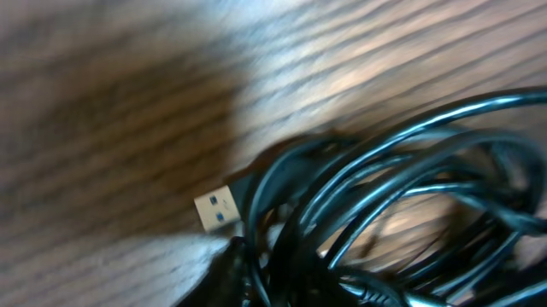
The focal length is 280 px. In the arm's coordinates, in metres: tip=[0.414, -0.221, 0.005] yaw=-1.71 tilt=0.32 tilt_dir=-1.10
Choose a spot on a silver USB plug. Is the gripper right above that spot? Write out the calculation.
Silver USB plug: at (217, 211)
Where the gripper would land: (271, 252)
Error right in the picture ≈ -0.017 m
Error up in the picture ≈ 0.013 m
Picture right, in the arm's axes = (cos(yaw), sin(yaw)) = (cos(-1.71), sin(-1.71)) = (-0.139, -0.990)
Picture up, in the arm's axes = (-sin(yaw), cos(yaw)) = (0.990, -0.139)
Move = error right · picture right + error up · picture up = -0.017 · (-0.139, -0.990) + 0.013 · (0.990, -0.139) = (0.015, 0.015) m
Target = tip + move = (0.414, -0.221) + (0.015, 0.015) = (0.429, -0.206) m
Length of the move = √(0.015² + 0.015²) = 0.021 m
Lined up (within 0.02 m)? 0.021 ≥ 0.02, so no
